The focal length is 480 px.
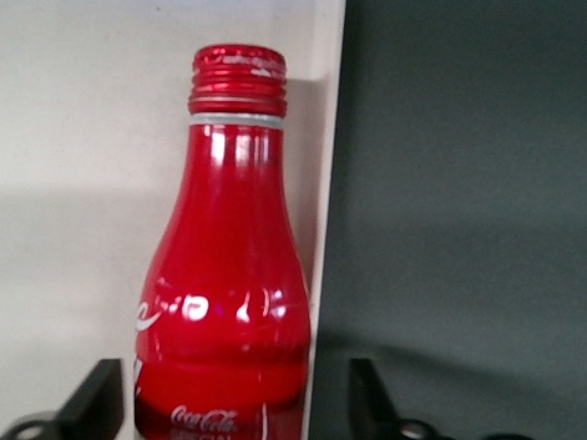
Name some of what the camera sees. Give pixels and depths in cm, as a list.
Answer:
- bottle (228, 273): 13.4 cm

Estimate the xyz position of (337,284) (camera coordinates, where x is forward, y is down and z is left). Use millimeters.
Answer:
(181, 24, -16)

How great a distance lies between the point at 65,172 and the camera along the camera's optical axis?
178 millimetres

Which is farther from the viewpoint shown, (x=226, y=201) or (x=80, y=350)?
(x=80, y=350)

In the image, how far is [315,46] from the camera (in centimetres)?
17.4

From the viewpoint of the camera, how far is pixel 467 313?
18.1 centimetres

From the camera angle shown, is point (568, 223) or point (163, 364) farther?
point (568, 223)

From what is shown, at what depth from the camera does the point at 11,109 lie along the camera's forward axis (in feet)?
0.58

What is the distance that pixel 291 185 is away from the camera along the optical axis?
0.583 feet

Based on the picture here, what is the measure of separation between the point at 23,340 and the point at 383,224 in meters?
0.15

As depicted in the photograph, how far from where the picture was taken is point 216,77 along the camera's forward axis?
0.14m

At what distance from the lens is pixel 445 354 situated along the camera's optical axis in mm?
182

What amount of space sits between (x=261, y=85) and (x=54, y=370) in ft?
0.45

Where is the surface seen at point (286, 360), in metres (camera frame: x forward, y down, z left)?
(0.138, 0.040, 0.002)

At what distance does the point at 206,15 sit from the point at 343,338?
0.13 m

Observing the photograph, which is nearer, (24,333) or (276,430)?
(276,430)

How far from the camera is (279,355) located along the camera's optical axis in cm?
13.6

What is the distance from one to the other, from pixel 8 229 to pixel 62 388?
0.07m
